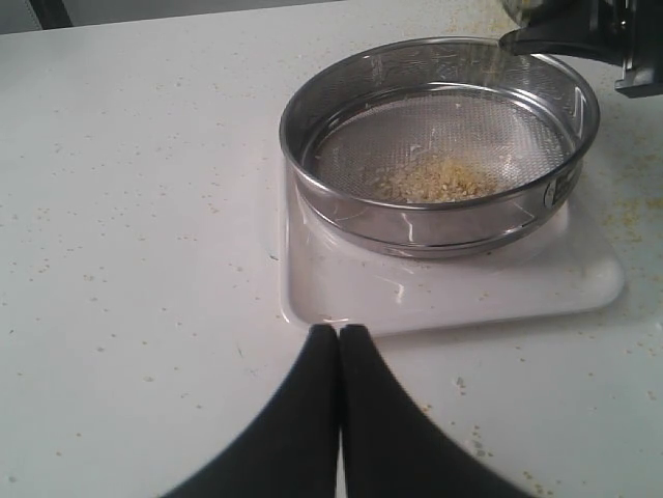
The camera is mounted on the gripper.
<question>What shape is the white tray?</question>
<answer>The white tray is a rectangle with rounded corners.</answer>
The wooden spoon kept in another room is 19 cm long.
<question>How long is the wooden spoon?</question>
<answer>The wooden spoon is 19 cm long.</answer>
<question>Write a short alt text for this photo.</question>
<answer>A metal sieve holding light brown crumbs rests on a white tray on a pale, crumb-speckled table.</answer>
<question>what is distance between the white tray at pixel 434,297 and the sieve at pixel 434,222</question>
<answer>5 centimetres</answer>
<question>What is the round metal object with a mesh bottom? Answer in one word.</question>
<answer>Sieve</answer>
<question>Hey, how wide's the sieve at pixel 434,222?</question>
<answer>19 centimetres</answer>
